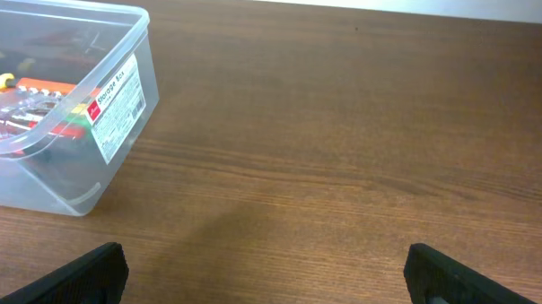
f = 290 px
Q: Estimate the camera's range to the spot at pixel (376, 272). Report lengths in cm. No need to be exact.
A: Approx. 22 cm.
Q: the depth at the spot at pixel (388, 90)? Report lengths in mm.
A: Approx. 380 mm.
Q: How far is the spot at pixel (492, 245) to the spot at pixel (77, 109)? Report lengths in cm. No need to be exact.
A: Approx. 33 cm.
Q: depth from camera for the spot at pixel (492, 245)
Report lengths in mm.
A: Approx. 241 mm.
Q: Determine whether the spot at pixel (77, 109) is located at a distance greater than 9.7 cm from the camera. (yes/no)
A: Yes.
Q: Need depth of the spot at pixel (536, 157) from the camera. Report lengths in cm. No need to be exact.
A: Approx. 31 cm.
